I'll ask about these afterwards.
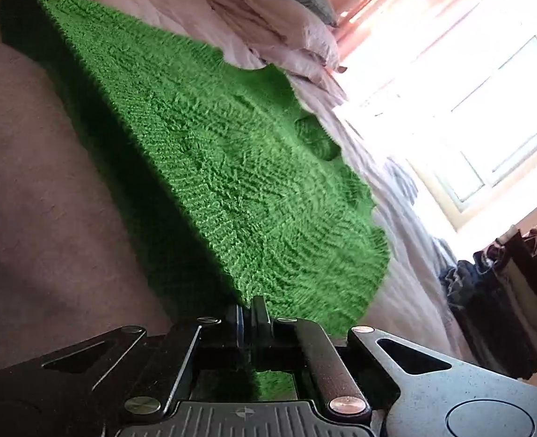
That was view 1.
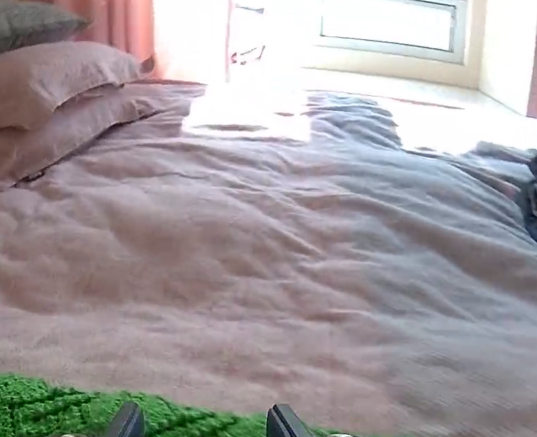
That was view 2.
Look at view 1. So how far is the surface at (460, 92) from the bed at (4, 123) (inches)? 111
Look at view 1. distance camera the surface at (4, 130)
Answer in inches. 6
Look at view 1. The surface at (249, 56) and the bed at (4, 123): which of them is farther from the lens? surface at (249, 56)
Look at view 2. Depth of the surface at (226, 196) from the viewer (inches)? 24
